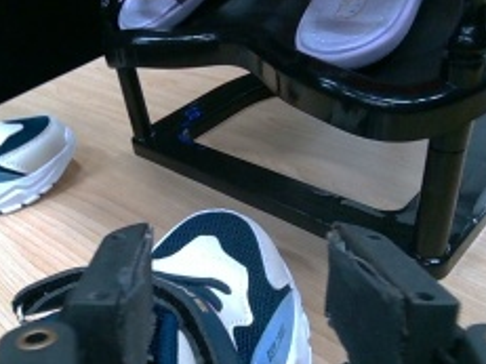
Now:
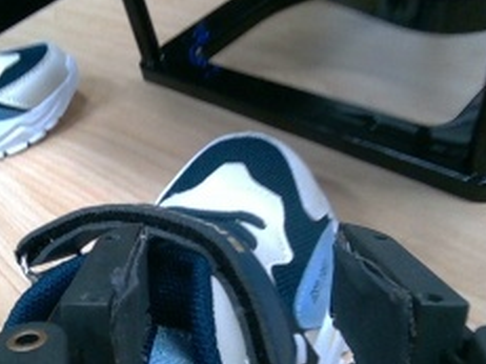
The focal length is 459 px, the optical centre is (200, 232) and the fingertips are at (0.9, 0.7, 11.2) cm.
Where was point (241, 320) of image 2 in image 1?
out of view
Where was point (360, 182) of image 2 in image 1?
[321, 257]
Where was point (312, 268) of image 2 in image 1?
[270, 331]
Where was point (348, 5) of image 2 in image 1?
[306, 111]
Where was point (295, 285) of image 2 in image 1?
[253, 344]
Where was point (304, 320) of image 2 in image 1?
out of view
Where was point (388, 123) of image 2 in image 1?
[349, 205]
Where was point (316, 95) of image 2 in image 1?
[289, 177]
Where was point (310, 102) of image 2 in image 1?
[282, 183]
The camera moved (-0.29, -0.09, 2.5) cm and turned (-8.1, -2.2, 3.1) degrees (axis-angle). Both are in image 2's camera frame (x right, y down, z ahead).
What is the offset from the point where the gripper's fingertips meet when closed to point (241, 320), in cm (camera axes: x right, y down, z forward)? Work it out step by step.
Same point in image 1: out of view, so can't triangulate
Depth ≈ 9.4 cm
Right of the camera = (x - centre x) × depth / focal length = (241 - 200) × 9.4 / 459 = 0.8 cm
Down from the camera = (y - centre y) × depth / focal length = (320 - 232) × 9.4 / 459 = 1.8 cm
From the fingertips = (right, down, depth) - fingertips = (0.8, 1.8, 9.4) - (0.9, 0.7, 11.2) = (-0.1, 1.1, -1.8) cm
Would closing now pinch that exact spot? yes
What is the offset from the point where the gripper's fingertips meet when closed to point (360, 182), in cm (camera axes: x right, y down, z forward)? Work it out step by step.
Same point in image 1: (321, 257)
Lens distortion: small
Without the rotation = (321, 257) rotated by (8.1, 2.2, -3.1) degrees = (340, 185)
Parallax in x = 340 - 360 = -20 px
Pixels from centre = 340 - 200 = 140 px
Depth = (focal length × move right - pixels from centre × move ahead) / parallax = (459 × (-0.29) - 140 × 2.5) / (-20) = (-133.11 - 350) / (-20) = -483.11 / (-20) = 24.2 cm
Right of the camera = (x - centre x) × depth / focal length = (360 - 200) × 24.2 / 459 = 8.4 cm
Down from the camera = (y - centre y) × depth / focal length = (182 - 232) × 24.2 / 459 = -2.6 cm
From the fingertips = (right, down, depth) - fingertips = (8.4, -2.6, 24.2) - (0.9, 0.7, 11.2) = (7.5, -3.3, 13.0) cm
Would closing now pinch that exact spot? no
